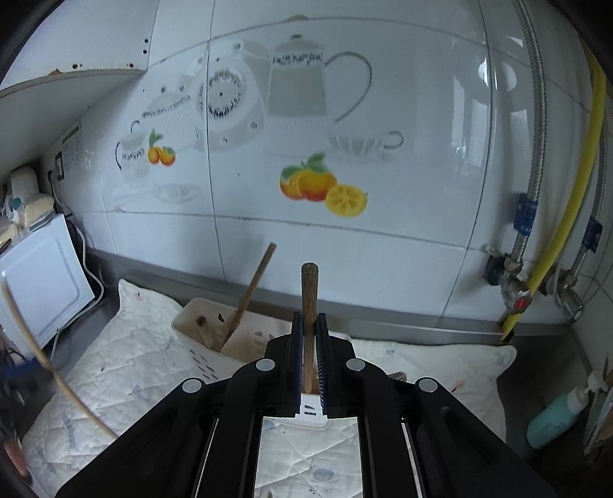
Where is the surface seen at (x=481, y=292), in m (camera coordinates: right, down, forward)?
(0.240, 0.043, 0.255)

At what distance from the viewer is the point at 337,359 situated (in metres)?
0.087

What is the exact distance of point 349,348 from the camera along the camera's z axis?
0.095 m

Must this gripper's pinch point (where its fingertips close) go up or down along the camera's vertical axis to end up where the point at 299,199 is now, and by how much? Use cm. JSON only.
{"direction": "up", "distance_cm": 10.7}

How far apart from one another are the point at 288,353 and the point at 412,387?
0.048m

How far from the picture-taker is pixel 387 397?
60 millimetres

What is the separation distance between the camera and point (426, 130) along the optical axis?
0.620 ft

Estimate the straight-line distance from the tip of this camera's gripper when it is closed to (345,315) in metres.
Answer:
0.190

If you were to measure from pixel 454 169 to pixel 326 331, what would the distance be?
0.713 feet

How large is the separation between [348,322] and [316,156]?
0.212m

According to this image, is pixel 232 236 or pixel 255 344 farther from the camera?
pixel 232 236

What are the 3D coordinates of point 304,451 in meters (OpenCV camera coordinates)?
(-0.001, 0.242, 0.228)

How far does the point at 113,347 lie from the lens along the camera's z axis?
331 mm

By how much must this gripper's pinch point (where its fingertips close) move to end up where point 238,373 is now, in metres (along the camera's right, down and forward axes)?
(-0.024, 0.002, -0.058)

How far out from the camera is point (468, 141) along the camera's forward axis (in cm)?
17.9

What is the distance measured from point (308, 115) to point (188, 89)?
17.2 cm

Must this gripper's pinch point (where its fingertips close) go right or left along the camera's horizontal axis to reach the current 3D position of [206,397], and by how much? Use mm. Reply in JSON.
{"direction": "left", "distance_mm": 33}

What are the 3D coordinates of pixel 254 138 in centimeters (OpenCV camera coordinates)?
(-5.8, -13.9, 24.0)

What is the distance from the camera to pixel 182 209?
1.031ft

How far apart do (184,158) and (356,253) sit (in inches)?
10.37

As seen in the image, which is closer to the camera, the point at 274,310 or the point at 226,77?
the point at 226,77

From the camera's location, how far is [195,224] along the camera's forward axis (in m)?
0.321

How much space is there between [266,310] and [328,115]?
0.859 feet

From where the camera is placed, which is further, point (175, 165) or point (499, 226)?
point (175, 165)

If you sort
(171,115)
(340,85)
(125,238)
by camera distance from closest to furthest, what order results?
(340,85)
(171,115)
(125,238)

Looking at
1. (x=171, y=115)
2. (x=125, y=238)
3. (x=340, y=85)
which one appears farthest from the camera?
(x=125, y=238)

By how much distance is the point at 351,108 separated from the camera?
0.199m
